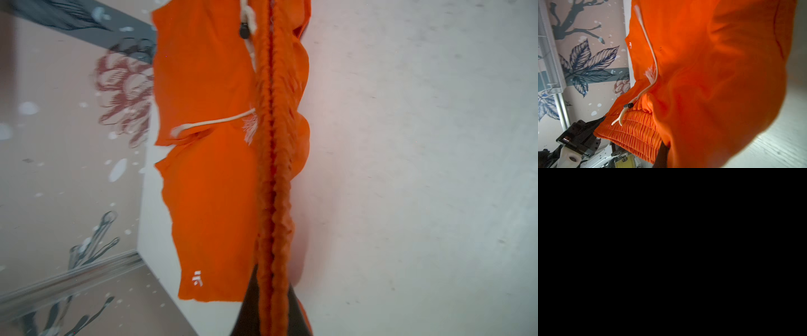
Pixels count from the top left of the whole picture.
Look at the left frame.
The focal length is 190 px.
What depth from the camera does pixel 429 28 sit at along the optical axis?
0.572 feet

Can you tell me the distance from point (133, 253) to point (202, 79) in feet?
1.880

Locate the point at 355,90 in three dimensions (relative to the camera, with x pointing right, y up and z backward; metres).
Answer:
(0.098, 0.076, -0.211)

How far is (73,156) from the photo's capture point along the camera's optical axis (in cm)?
44.6

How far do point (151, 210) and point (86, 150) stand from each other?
0.201 meters

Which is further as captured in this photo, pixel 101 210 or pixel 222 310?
pixel 101 210

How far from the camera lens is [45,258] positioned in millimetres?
452

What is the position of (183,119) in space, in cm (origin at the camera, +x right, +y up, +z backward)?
(-15.9, 7.9, -35.5)

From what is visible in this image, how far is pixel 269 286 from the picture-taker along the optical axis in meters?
0.073

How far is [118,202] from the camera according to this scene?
54.0cm

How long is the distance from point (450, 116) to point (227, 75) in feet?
0.926

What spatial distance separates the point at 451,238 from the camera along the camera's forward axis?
16.9 cm

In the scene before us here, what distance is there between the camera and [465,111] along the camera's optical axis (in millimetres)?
162

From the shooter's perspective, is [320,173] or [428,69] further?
[320,173]

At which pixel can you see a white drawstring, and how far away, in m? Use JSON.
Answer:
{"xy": [215, 122], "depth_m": 0.308}

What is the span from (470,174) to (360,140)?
0.304ft

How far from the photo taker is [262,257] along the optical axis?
0.074 meters

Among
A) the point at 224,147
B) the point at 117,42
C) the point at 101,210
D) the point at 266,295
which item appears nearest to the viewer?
the point at 266,295
